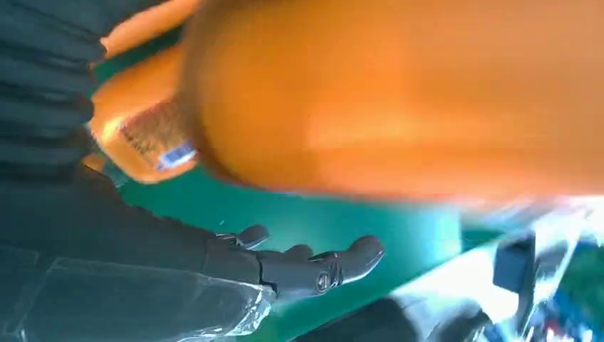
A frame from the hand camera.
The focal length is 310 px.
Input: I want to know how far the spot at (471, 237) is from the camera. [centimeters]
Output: 59.9 cm
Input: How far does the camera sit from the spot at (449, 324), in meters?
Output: 0.877 m
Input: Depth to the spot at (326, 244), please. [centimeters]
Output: 47.3 cm
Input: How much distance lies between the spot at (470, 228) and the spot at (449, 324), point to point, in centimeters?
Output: 46.1 cm
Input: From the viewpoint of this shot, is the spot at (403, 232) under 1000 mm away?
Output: yes
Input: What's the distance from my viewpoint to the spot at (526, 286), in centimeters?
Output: 71.2 cm
